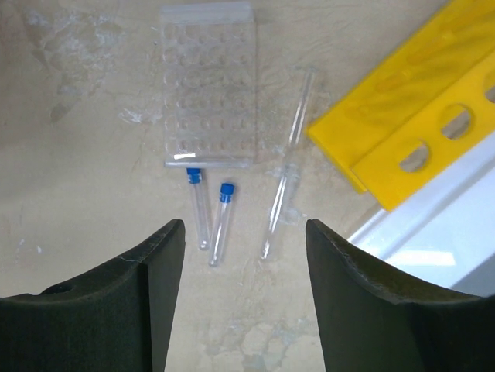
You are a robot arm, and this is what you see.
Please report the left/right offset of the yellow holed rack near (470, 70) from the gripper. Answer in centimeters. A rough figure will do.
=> 13 centimeters right
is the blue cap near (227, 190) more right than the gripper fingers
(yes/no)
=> no
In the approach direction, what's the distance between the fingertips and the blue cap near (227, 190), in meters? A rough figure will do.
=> 0.12 meters
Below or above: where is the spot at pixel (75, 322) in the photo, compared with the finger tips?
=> below
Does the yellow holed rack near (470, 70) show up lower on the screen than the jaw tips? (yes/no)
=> no
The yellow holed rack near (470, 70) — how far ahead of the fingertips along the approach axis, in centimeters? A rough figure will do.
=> 10 centimeters
